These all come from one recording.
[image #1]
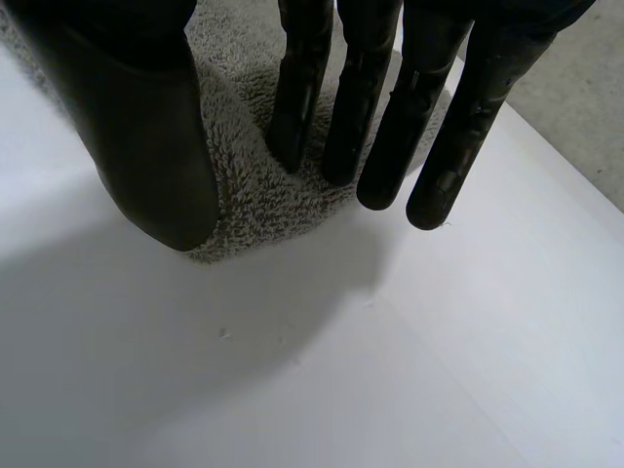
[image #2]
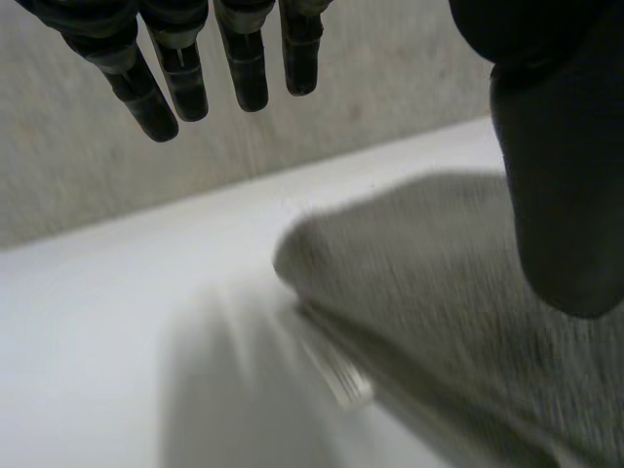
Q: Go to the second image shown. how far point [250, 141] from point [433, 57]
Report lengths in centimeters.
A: 39.5 cm
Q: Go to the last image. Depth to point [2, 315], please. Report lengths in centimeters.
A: 34.7 cm
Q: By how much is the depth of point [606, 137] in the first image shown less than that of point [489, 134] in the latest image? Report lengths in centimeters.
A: 20.7 cm
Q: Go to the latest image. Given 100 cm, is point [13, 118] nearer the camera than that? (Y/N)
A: Y
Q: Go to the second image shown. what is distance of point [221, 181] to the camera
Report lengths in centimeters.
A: 66.8 cm
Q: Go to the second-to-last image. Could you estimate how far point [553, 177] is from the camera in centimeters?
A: 51.0 cm
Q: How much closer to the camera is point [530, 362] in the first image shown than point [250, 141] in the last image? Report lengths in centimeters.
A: 33.8 cm
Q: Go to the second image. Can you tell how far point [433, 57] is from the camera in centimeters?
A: 73.7 cm
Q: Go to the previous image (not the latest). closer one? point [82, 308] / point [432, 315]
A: point [82, 308]
